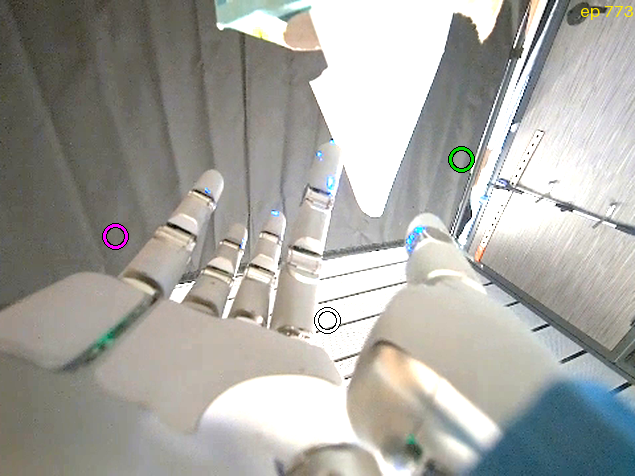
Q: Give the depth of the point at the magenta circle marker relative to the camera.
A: around 0.653 meters
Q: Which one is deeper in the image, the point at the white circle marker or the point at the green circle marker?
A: the point at the white circle marker
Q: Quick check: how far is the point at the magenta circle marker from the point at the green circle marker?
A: around 1.023 meters
